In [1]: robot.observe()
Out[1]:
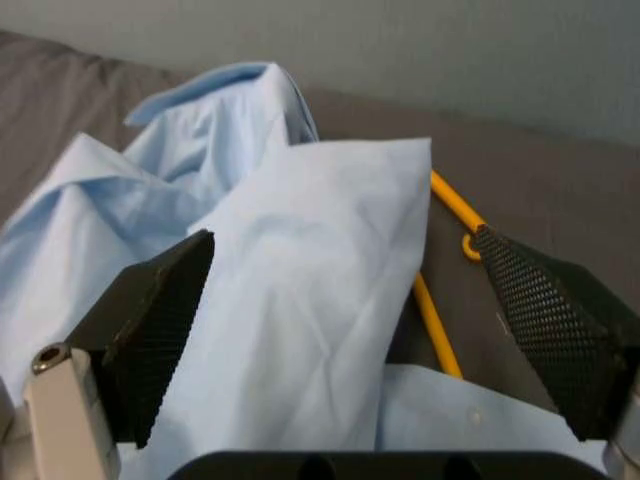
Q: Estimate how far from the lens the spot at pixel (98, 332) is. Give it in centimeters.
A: 7.4
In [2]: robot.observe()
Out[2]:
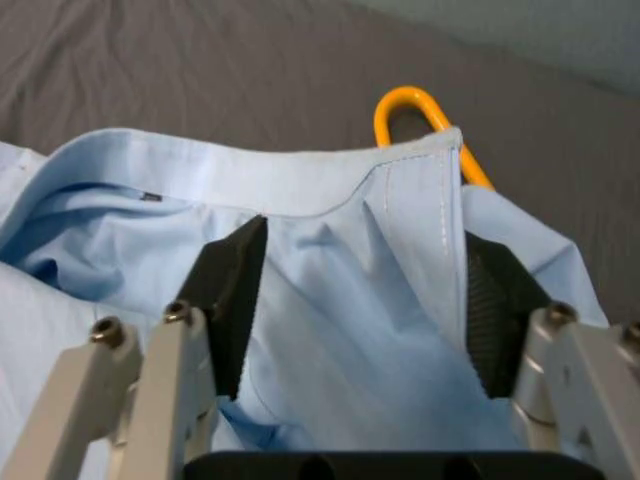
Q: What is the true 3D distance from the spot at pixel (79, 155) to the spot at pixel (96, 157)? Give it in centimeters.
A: 1.1
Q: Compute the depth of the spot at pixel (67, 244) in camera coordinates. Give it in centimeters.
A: 22.4
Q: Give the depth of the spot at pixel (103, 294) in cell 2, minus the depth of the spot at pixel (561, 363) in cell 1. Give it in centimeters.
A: 13.2
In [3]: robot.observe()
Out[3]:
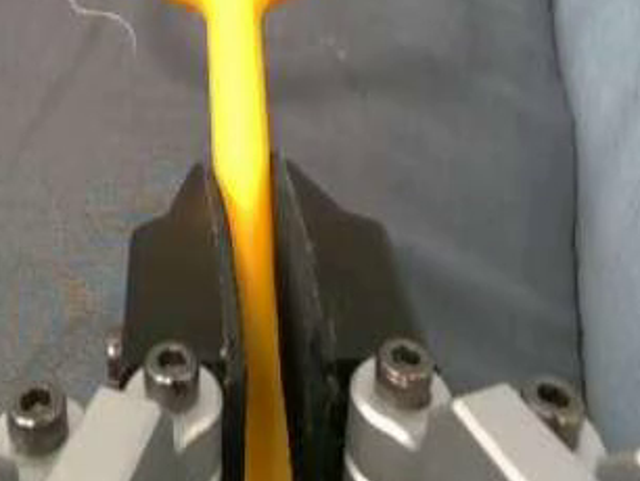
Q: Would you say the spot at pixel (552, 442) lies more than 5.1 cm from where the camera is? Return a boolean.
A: true
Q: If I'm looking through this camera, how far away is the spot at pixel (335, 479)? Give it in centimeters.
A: 10.5
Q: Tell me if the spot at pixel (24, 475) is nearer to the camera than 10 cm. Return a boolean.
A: true
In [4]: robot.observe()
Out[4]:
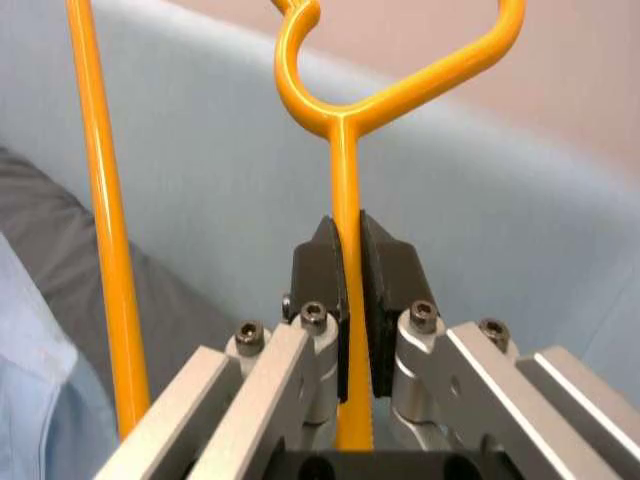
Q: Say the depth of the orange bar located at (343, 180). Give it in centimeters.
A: 14.3
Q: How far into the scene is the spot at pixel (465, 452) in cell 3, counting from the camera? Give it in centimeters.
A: 8.5
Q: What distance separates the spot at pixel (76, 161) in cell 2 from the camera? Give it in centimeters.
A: 23.3
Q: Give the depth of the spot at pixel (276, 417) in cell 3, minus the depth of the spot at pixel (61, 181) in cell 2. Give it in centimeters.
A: -11.0
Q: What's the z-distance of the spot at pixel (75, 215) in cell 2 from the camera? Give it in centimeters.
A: 23.4
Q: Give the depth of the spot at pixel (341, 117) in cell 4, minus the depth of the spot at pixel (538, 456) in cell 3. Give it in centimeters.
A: 6.6
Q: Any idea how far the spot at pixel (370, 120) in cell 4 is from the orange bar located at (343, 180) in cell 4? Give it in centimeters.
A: 2.8
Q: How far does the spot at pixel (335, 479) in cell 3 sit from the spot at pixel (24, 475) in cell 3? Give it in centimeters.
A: 4.7
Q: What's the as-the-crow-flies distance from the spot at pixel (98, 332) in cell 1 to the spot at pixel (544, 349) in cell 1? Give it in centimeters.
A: 11.4
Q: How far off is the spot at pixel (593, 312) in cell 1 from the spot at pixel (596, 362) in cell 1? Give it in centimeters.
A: 0.9
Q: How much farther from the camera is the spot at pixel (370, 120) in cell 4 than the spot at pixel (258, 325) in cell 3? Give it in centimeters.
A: 2.6
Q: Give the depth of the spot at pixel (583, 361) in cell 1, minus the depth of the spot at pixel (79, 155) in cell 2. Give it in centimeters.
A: -15.7
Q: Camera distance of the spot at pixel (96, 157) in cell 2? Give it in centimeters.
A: 23.5
